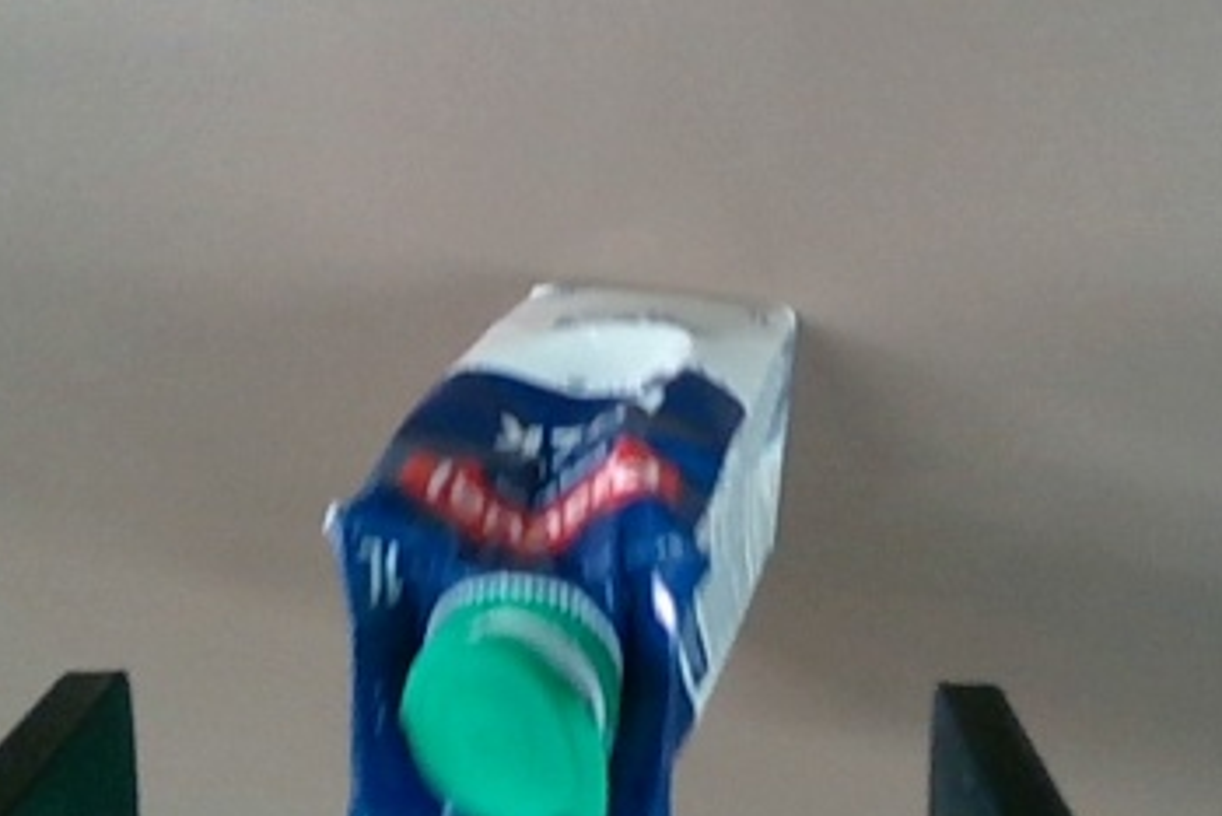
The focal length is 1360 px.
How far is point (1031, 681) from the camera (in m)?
0.381
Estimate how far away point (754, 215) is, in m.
0.374
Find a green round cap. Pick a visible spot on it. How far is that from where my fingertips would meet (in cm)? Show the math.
Where the fingertips would meet: at (546, 716), depth ≈ 16.4 cm
Green round cap: at (512, 674), depth ≈ 18.8 cm
Forward = object depth − fingertip depth = 18.8 − 16.4 = 2.4 cm
Right of the fingertips ≈ -0.6 cm
Down from the fingertips ≈ 0.3 cm
Distance = √(forward² + right² + down²) = √(2.4² + (-0.6)² + 0.3²) = 2.5 cm
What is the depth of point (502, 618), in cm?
19.3
